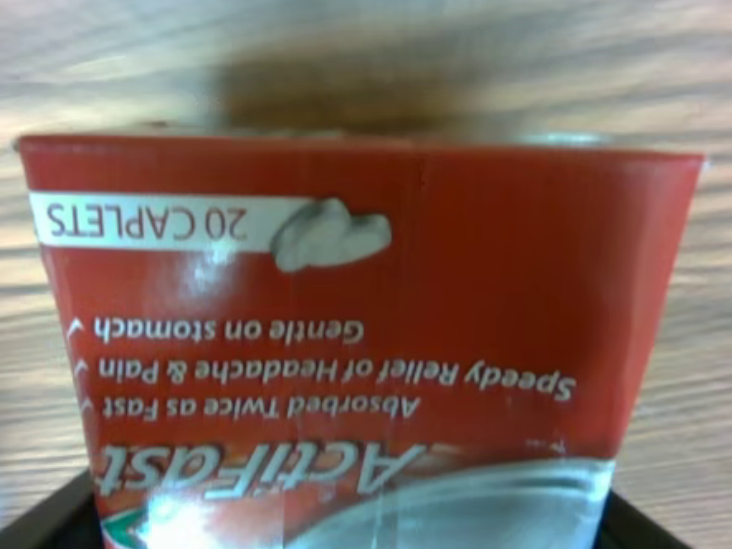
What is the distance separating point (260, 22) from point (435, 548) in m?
0.10

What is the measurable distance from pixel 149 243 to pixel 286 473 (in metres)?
0.03

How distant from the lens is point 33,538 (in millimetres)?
58

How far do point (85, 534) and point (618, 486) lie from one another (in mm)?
140

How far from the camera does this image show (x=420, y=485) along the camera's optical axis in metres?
0.07

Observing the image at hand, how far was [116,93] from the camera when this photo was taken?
110 millimetres

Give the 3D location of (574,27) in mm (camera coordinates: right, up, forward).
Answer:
(41, 49, 108)

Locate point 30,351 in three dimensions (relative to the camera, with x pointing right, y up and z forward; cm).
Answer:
(-8.7, -2.0, 13.3)

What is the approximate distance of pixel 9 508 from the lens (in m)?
0.15

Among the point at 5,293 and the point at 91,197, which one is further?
the point at 5,293

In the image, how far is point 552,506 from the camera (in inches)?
2.61

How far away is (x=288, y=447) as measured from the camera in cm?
6.2

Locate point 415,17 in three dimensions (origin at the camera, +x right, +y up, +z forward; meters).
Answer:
(0.010, 0.051, 0.106)

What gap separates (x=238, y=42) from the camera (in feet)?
0.35

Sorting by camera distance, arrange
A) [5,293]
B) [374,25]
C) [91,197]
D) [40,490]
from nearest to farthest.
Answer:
[91,197] < [374,25] < [5,293] < [40,490]

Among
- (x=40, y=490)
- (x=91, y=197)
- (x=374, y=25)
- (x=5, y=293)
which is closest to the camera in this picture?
(x=91, y=197)

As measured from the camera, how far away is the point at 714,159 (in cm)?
11.8

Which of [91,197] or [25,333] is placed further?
[25,333]

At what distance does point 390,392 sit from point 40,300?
0.11 m

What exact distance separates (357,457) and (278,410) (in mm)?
11

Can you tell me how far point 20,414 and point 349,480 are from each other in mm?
122

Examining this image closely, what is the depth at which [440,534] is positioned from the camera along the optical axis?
2.61 inches
